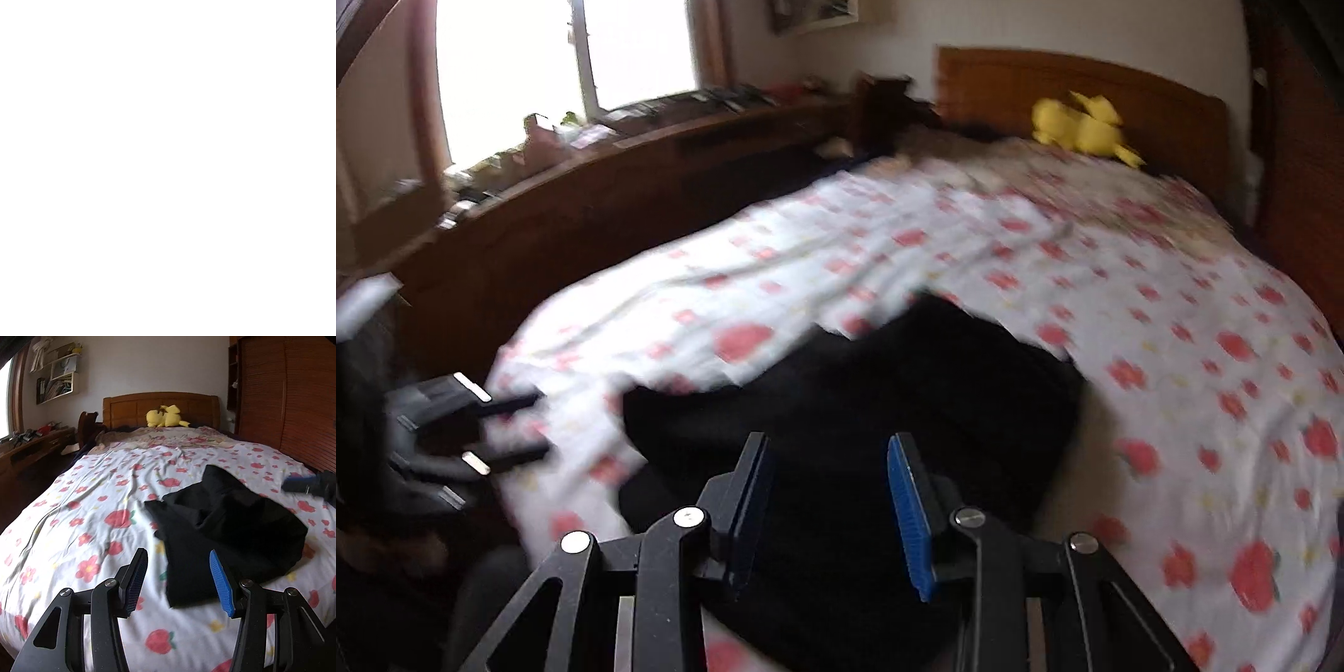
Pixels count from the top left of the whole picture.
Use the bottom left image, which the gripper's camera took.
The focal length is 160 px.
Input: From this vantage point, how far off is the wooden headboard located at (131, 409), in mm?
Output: around 1714mm
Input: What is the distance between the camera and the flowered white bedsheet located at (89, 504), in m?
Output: around 0.442m
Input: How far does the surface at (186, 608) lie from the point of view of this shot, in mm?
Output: around 180mm
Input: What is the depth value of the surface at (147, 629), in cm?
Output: around 15.5cm
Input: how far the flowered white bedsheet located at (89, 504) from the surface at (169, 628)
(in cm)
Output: around 39.8cm
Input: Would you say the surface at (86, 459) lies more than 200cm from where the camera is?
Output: nope
